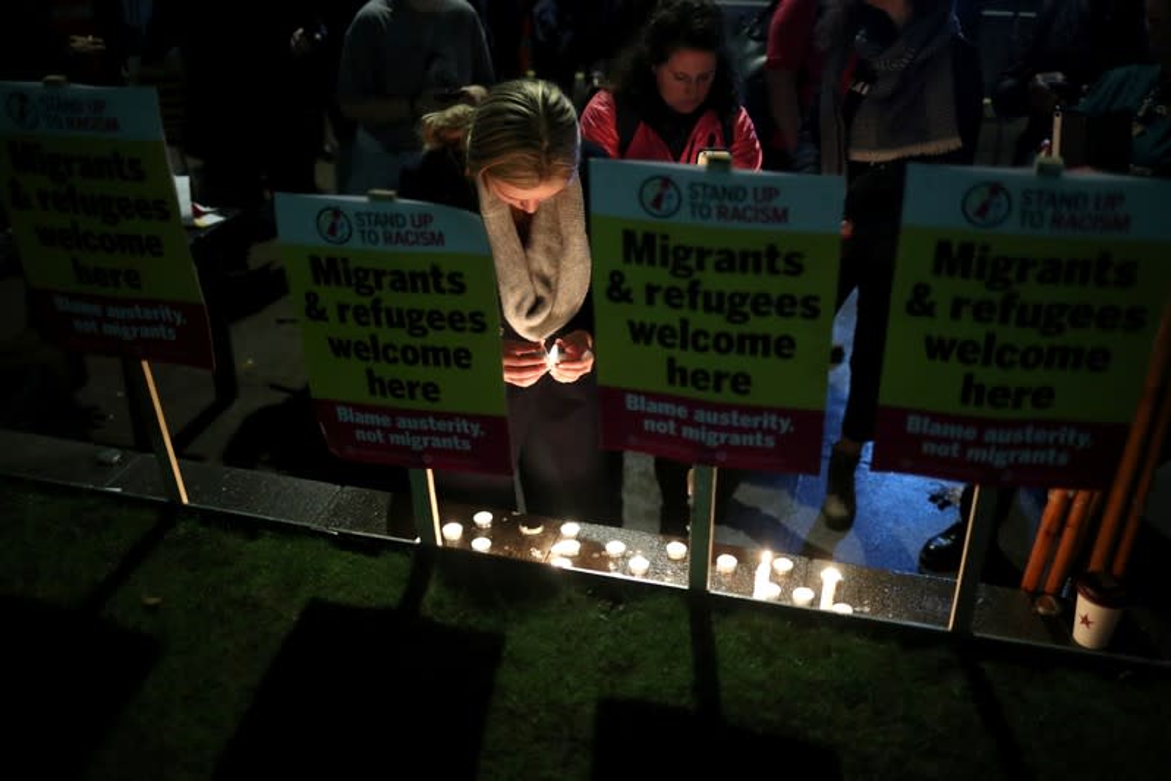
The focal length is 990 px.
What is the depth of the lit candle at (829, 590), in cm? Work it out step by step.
Edges: (832, 565), (829, 610)
Real size ≈ 12.4 cm
Apparent size = √((832 − 829)² + (610 − 565)²) = 45 px
Depth = focal length × real size / apparent size = 990 × 12.4 / 45 = 272.8 cm
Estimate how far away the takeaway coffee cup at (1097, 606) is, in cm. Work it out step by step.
Edges: (1101, 572), (1094, 650)
Real size ≈ 19.5 cm
Apparent size = √((1101 − 1094)² + (650 − 572)²) = 78 px
Depth = focal length × real size / apparent size = 990 × 19.5 / 78 = 247.5 cm
